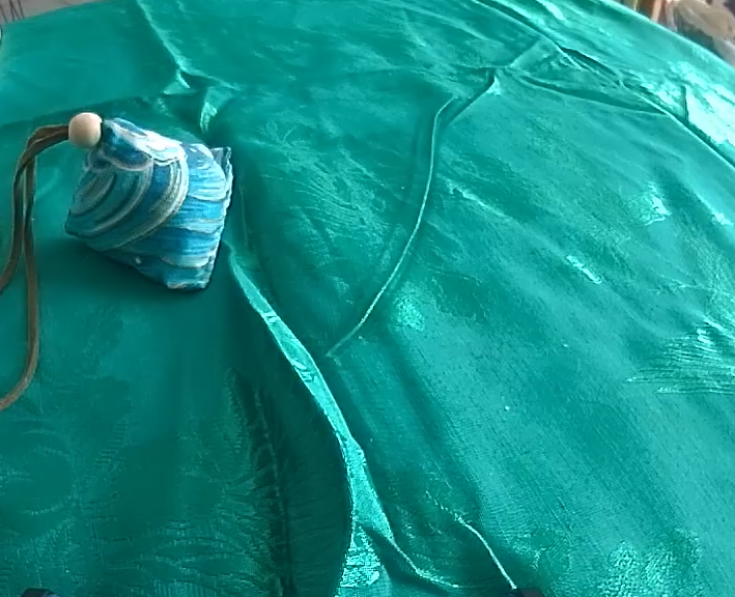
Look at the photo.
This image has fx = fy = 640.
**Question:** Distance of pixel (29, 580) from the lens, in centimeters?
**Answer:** Close to 10 cm.

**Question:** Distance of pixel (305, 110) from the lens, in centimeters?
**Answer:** Close to 27 cm.

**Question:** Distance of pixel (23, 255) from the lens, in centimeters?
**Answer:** Close to 18 cm.

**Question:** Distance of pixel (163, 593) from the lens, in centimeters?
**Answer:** Close to 11 cm.

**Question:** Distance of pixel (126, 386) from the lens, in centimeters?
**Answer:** Close to 15 cm.

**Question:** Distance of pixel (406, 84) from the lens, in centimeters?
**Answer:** Close to 30 cm.

